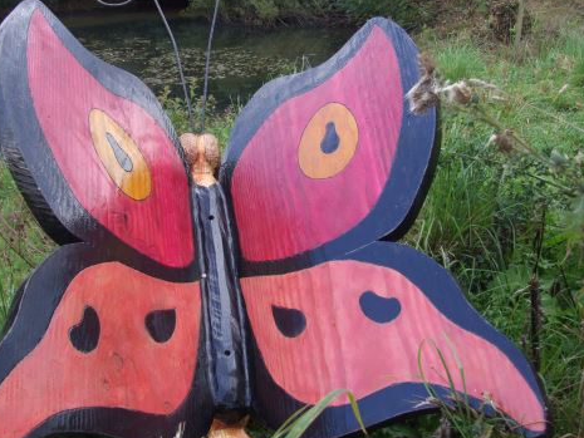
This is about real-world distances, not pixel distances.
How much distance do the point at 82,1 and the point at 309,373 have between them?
745 inches

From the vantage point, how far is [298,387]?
1.12 m

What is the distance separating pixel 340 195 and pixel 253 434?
0.51m

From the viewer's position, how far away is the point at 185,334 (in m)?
1.13

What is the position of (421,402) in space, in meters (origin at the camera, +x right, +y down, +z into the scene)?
(0.19, 0.27, 1.01)

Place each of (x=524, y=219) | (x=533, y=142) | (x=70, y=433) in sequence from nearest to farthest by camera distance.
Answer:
(x=70, y=433), (x=524, y=219), (x=533, y=142)

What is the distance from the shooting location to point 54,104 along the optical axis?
1136 mm

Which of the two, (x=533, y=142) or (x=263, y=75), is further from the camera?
(x=263, y=75)

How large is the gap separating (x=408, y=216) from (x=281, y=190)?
0.89ft

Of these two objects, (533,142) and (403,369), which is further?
(533,142)

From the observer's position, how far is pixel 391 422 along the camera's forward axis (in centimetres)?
103

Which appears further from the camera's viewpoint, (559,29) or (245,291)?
(559,29)

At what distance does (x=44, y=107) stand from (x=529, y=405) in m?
0.88

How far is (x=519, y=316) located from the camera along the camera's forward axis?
1623 mm

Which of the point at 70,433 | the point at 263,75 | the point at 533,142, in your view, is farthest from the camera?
the point at 263,75

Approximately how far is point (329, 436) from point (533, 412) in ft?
1.01

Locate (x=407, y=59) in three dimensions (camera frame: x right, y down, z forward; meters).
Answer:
(0.21, -0.30, 1.25)

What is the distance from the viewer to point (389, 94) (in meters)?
1.25

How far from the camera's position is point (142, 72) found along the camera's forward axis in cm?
919

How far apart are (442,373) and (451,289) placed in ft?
0.45

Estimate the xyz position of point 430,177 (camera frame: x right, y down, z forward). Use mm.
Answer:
(237, -72, 1169)

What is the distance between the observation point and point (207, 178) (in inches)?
55.5

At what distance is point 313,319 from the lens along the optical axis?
1158 millimetres
